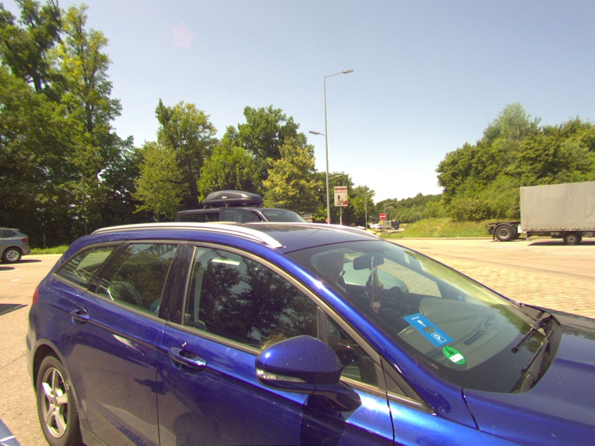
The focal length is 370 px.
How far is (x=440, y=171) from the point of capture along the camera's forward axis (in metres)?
51.7

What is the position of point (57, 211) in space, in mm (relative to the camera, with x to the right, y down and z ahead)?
(-17299, -788, 25529)

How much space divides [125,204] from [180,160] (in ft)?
32.2

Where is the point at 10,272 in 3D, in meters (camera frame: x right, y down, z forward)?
(-10.08, 1.68, 12.35)

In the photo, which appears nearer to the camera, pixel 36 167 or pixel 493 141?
pixel 36 167

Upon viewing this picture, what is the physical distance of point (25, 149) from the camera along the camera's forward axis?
79.1ft

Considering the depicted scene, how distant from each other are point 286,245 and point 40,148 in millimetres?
31271

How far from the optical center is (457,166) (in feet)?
156

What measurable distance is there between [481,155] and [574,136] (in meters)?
9.00

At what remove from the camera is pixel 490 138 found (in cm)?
5127

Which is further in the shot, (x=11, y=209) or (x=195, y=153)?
(x=195, y=153)

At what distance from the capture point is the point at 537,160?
38.4 m

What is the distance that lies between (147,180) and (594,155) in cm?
4228

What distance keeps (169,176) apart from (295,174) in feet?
45.6

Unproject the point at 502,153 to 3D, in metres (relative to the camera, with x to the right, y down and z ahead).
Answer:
(25.50, -8.42, 48.24)

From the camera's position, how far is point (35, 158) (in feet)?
78.0

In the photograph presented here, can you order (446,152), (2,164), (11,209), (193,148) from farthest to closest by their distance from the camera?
(446,152) → (193,148) → (11,209) → (2,164)

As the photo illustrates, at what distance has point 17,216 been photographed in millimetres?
26012

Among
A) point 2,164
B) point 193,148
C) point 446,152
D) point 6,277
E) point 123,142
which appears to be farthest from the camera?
point 446,152

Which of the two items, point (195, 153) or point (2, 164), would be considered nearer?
point (2, 164)

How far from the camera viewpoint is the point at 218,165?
3500 centimetres

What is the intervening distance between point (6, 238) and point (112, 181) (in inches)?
938

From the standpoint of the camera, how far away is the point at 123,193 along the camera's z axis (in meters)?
37.7
